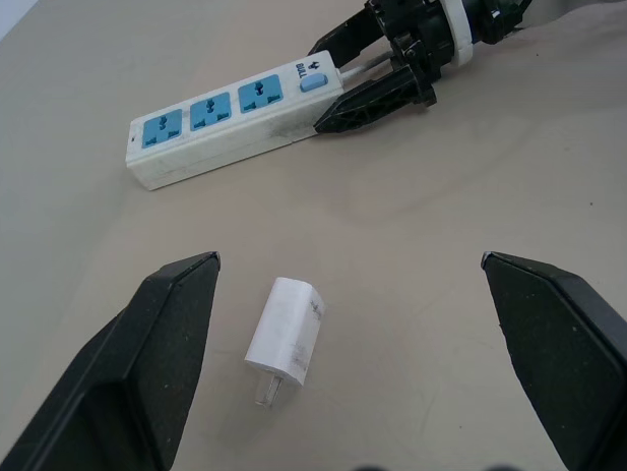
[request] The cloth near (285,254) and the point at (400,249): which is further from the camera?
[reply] The camera can't see the cloth from here.
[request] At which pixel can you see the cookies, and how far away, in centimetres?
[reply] I can't find the cookies in this picture.
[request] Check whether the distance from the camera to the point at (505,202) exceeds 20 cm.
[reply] Yes
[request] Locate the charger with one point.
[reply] (285,333)
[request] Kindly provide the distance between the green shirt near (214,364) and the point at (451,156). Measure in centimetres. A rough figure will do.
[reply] I don't see the green shirt anywhere in the frame.
